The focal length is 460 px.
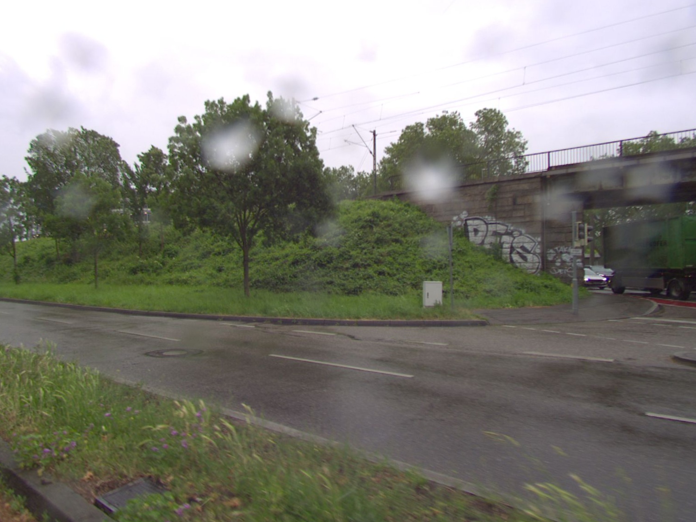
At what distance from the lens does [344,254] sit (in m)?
24.1

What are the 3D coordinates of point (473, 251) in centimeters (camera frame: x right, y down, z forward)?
(696, -50, 2632)

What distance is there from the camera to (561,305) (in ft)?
62.4

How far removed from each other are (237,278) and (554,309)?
15371mm

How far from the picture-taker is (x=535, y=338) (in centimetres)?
1123

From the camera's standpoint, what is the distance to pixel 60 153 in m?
42.0

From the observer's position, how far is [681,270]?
77.2 feet

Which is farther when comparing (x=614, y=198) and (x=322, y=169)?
(x=614, y=198)

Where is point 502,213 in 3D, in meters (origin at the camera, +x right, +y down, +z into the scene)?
(8.58, -2.61, 26.42)

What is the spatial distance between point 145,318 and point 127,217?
15.7 meters

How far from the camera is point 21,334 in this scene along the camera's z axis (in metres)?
11.1

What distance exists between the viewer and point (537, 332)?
40.3 feet

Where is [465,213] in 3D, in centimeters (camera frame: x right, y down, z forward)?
(686, -275, 2771)

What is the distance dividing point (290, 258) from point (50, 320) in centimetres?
1269

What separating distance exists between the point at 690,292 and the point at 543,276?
6.08m

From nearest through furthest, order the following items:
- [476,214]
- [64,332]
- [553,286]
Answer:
[64,332] → [553,286] → [476,214]

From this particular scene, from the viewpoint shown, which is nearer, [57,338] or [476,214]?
[57,338]

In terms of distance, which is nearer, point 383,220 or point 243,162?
point 243,162

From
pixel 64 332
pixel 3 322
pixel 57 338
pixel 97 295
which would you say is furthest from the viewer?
pixel 97 295

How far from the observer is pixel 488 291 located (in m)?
19.9

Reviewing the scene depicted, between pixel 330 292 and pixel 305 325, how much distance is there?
19.8ft

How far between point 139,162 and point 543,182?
30299mm

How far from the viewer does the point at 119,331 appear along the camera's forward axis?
12.2m
